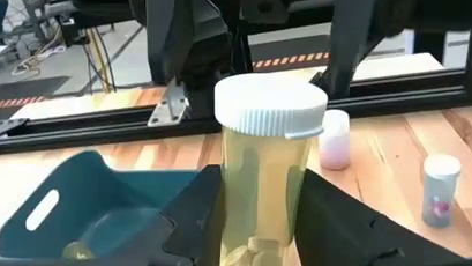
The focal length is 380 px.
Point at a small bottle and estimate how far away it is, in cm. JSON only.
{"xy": [334, 148], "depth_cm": 39.7}
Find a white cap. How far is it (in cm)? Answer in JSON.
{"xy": [270, 105], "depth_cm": 8.0}
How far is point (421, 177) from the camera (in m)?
0.374
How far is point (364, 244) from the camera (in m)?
0.063
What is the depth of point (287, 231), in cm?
9.4
